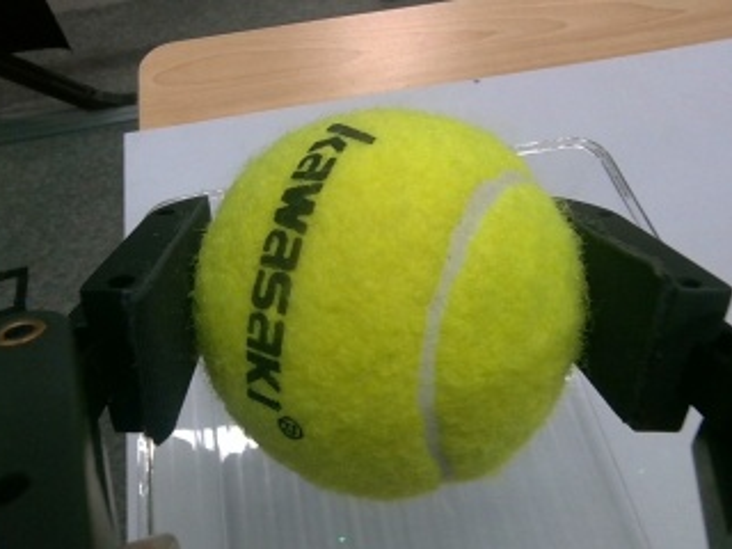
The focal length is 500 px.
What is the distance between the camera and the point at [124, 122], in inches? 45.1
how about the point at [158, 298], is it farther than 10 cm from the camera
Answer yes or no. no
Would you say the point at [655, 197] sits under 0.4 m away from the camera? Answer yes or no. yes
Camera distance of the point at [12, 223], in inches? 39.9
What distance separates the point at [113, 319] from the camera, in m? 0.073
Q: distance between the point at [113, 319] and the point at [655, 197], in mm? 260
